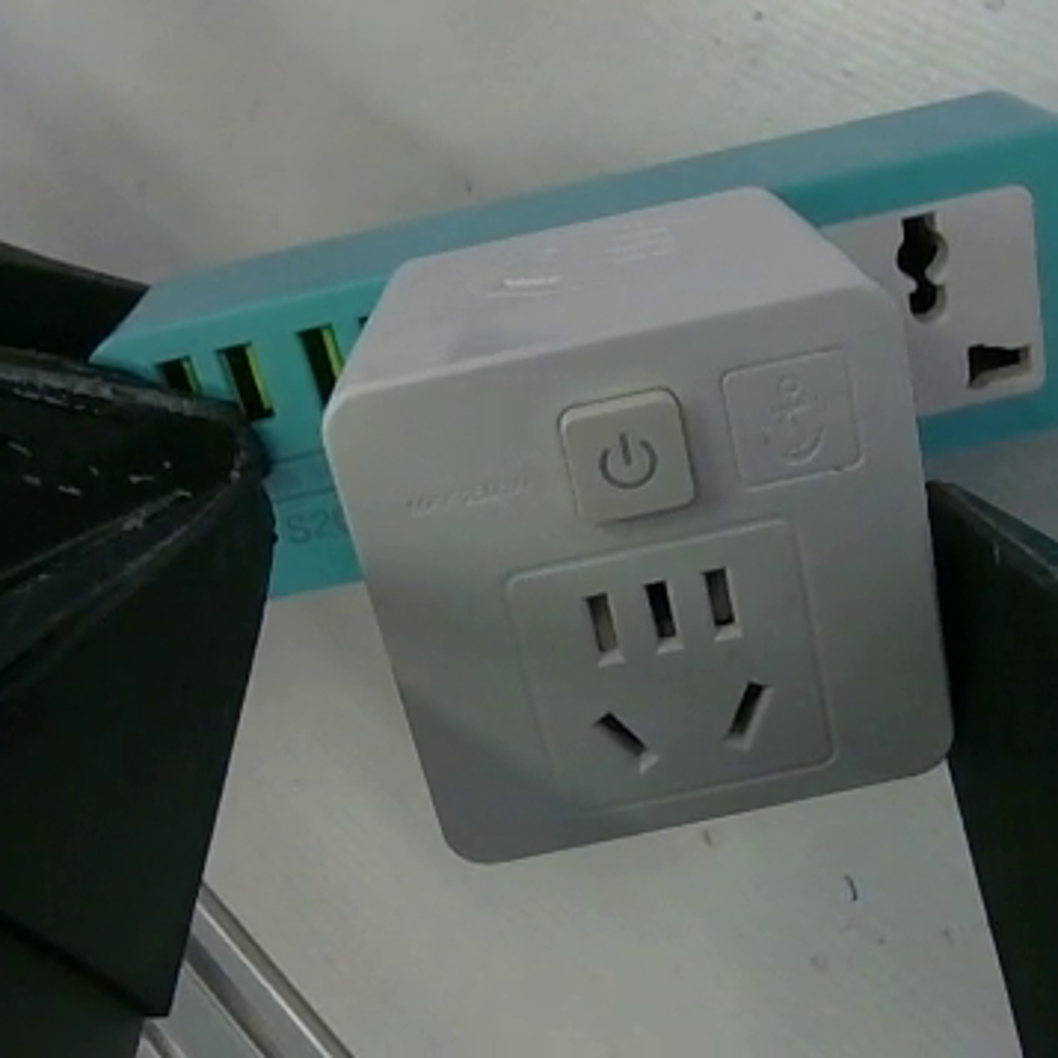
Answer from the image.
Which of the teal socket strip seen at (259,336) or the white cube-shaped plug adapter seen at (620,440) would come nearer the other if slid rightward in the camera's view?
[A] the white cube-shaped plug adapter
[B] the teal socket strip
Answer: B
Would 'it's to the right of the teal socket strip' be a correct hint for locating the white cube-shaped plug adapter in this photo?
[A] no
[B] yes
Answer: B
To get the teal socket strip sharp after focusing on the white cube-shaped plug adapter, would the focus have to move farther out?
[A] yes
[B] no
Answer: A
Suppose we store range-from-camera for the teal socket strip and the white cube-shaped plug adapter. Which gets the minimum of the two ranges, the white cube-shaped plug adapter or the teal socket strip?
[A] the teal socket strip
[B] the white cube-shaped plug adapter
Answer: B
